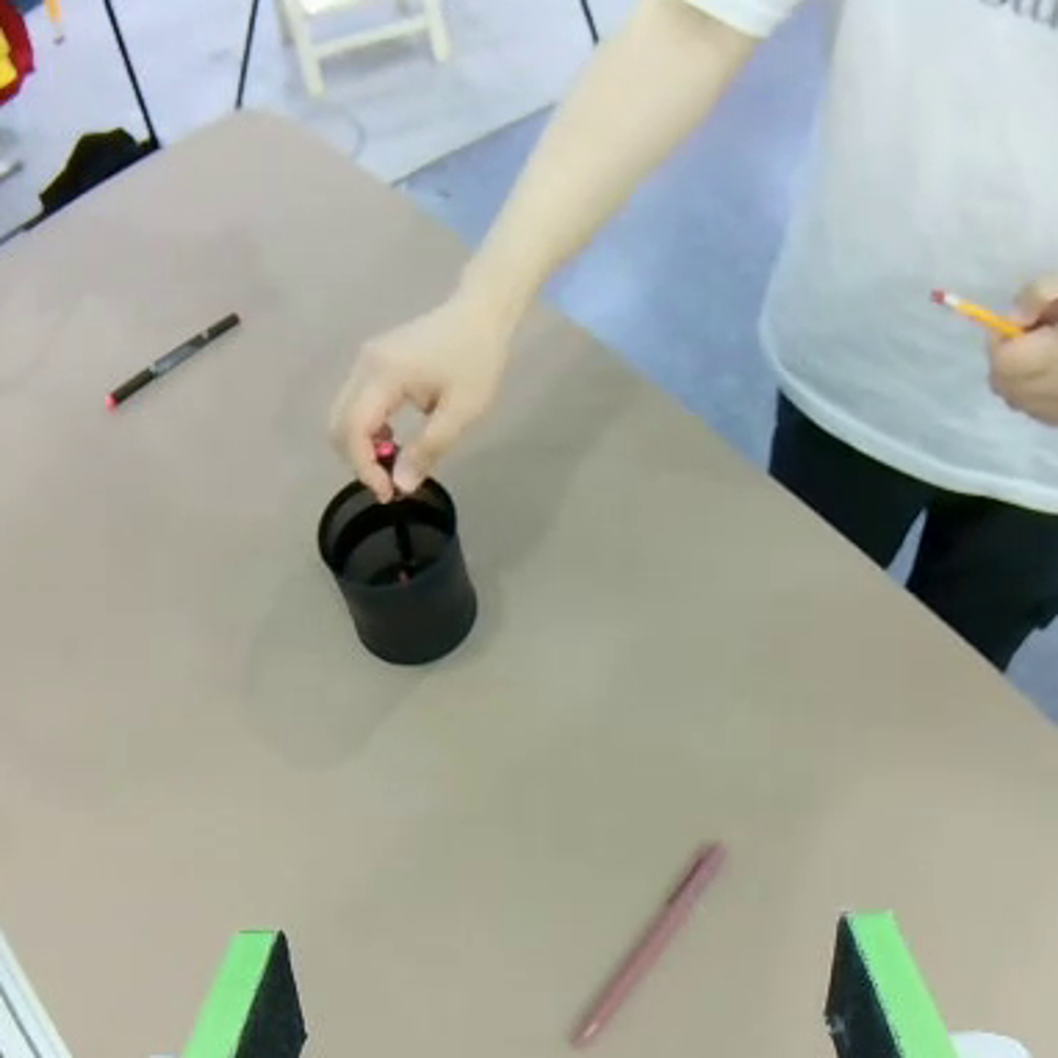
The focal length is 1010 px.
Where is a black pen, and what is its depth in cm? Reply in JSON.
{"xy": [189, 347], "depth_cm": 77.8}
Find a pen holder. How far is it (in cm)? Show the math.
Position in the image: (422, 624)
Edges: (340, 585), (461, 556)
Size in pixels = sqrt((461 - 340)**2 + (585 - 556)**2) = 124 px
Physical size ~ 7.1 cm
Depth = focal length * physical size / size in pixels = 1010 * 7.1 / 124 = 57.8 cm
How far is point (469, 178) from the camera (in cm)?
232.4
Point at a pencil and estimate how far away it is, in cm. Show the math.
Position in the image: (704, 865)
Edges: (580, 1046), (718, 848)
Size in pixels = sqrt((718 - 580)**2 + (1046 - 848)**2) = 241 px
Physical size ~ 13.7 cm
Depth = focal length * physical size / size in pixels = 1010 * 13.7 / 241 = 57.4 cm
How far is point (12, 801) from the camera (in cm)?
60.9
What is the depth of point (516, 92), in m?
2.51
